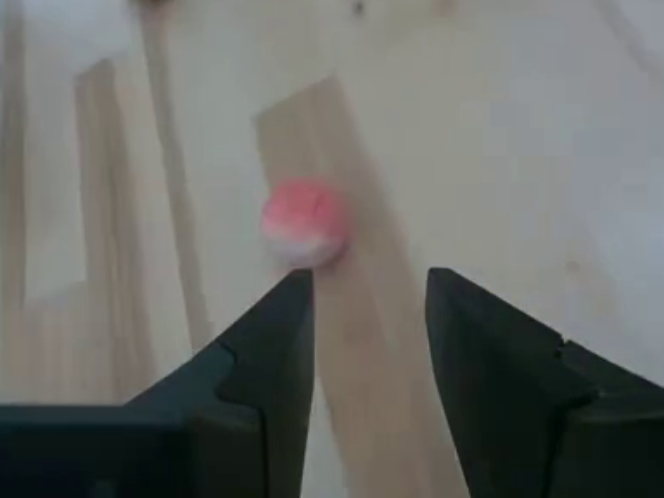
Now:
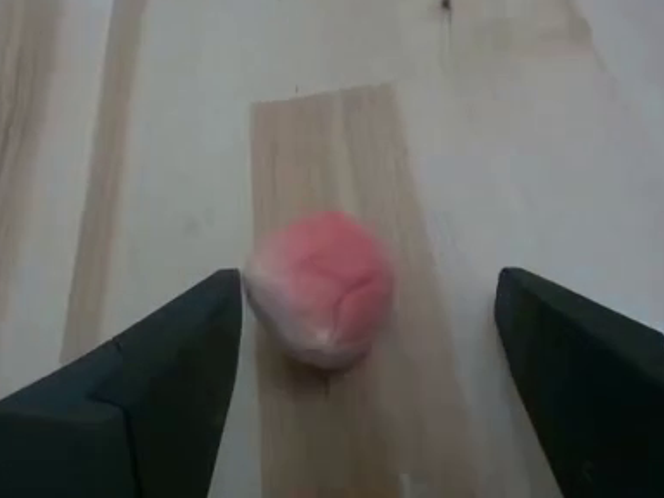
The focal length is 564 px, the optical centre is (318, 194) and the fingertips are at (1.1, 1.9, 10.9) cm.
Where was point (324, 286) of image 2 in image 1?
[309, 220]
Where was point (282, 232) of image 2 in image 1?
[285, 195]
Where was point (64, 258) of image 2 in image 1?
[169, 242]
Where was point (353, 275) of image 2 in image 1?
[331, 211]
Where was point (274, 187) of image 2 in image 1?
[278, 167]
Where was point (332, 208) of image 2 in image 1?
[316, 171]
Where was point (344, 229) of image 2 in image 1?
[325, 186]
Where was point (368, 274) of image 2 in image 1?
[341, 208]
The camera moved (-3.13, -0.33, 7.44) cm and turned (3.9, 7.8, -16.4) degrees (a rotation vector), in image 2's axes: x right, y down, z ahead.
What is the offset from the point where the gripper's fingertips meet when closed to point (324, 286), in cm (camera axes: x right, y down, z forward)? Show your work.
Same point in image 1: (309, 220)
Lens distortion: small
With the camera's turn undone = (309, 220) rotated by (-3.9, -7.8, 16.4) degrees = (220, 244)
Parallax in x = 220 - 324 = -104 px
Pixels from centre = 220 - 318 = -98 px
Depth = (focal length * move right - pixels from centre * move ahead) / parallax = (564 * (-3.13) - (-98) * 7.44) / (-104) = (-1765.32 - (-729.12)) / (-104) = -1036.2 / (-104) = 10.0 cm
Right of the camera = (x - centre x) * depth / focal length = (324 - 318) * 10.0 / 564 = 0.1 cm
Down from the camera = (y - centre y) * depth / focal length = (286 - 194) * 10.0 / 564 = 1.6 cm
From the fingertips = (right, down, depth) - fingertips = (0.1, 1.6, 10.0) - (1.1, 1.9, 10.9) = (-1.0, -0.3, -0.9) cm
If I closed now, would that point be between the fingertips? yes
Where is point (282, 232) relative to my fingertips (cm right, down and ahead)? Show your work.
Same point in image 1: (285, 195)
Lens distortion: small
With the camera's turn undone = (285, 195) rotated by (-3.9, -7.8, 16.4) degrees = (203, 213)
Parallax in x = 203 - 282 = -79 px
Pixels from centre = 203 - 318 = -115 px
Depth = (focal length * move right - pixels from centre * move ahead) / parallax = (564 * (-3.13) - (-115) * 7.44) / (-79) = (-1765.32 - (-855.6)) / (-79) = -909.72 / (-79) = 11.5 cm
Right of the camera = (x - centre x) * depth / focal length = (282 - 318) * 11.5 / 564 = -0.7 cm
Down from the camera = (y - centre y) * depth / focal length = (232 - 194) * 11.5 / 564 = 0.8 cm
From the fingertips = (right, down, depth) - fingertips = (-0.7, 0.8, 11.5) - (1.1, 1.9, 10.9) = (-1.8, -1.1, 0.6) cm
If I closed now, would that point be between the fingertips? maybe
